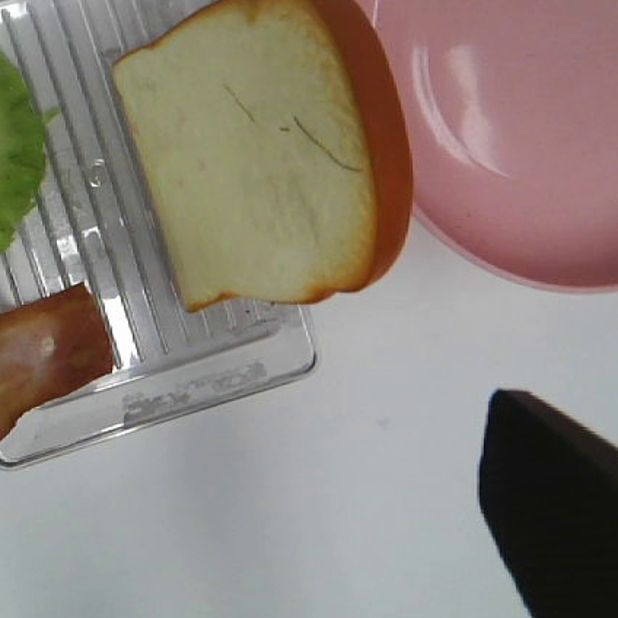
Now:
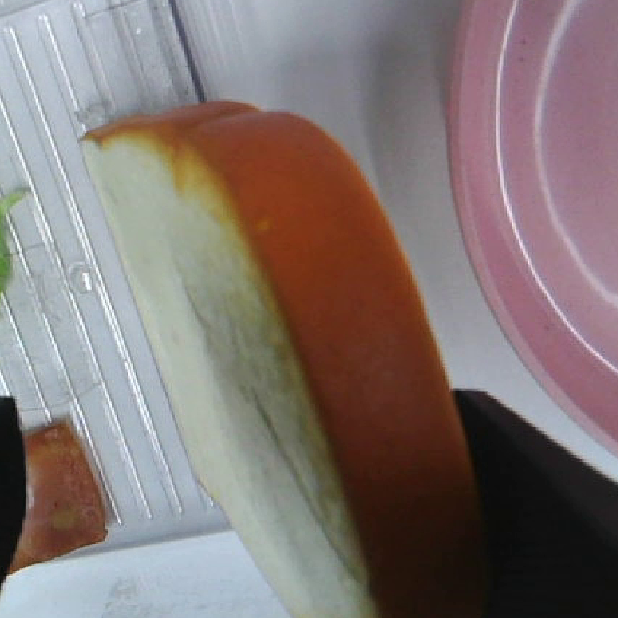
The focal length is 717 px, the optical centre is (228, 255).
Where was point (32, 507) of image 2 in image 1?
[55, 352]
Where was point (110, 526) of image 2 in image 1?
[113, 366]
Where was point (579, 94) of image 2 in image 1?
[412, 50]
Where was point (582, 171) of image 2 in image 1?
[417, 95]
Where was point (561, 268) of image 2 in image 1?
[410, 153]
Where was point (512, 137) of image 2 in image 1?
hidden
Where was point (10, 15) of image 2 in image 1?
out of view
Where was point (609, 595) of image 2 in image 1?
on the gripper
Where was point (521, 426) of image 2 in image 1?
on the gripper
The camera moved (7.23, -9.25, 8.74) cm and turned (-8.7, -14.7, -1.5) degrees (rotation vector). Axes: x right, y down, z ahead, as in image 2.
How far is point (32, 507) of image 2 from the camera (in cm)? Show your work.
In image 1: (55, 352)
Lens distortion: small
With the camera's turn undone = (55, 352) rotated by (8.7, 14.7, 1.5) degrees = (242, 239)
Parallax in y = 239 - 507 = -268 px
Pixels from centre = 239 - 255 = -16 px
Depth = (focal length * move down - pixels from centre * move ahead) / parallax = (717 * (-9.25) - (-16) * 8.74) / (-268) = (-6632.25 - (-139.84)) / (-268) = -6492.41 / (-268) = 24.2 cm
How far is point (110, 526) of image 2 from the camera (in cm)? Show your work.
In image 1: (113, 366)
Lens distortion: small
With the camera's turn undone = (113, 366) rotated by (8.7, 14.7, 1.5) degrees = (297, 255)
Parallax in y = 255 - 526 = -271 px
Pixels from centre = 255 - 255 = 0 px
Depth = (focal length * move down - pixels from centre * move ahead) / parallax = (717 * (-9.25) - 0 * 8.74) / (-271) = (-6632.25 - 0) / (-271) = -6632.25 / (-271) = 24.5 cm
